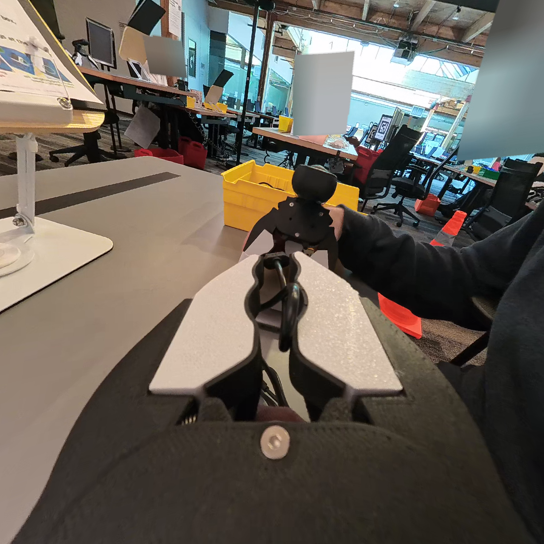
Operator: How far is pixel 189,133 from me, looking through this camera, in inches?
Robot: Close to 131.1 in.
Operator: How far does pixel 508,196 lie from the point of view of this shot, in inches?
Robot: Roughly 75.2 in from the viewpoint.
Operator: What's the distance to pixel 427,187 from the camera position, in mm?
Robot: The camera is 3087 mm from pixel 427,187.
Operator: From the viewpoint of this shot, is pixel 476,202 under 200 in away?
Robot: Yes.
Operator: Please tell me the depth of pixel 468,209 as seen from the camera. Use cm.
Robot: Maybe 351.4 cm.
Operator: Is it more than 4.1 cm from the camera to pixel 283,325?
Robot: Yes.
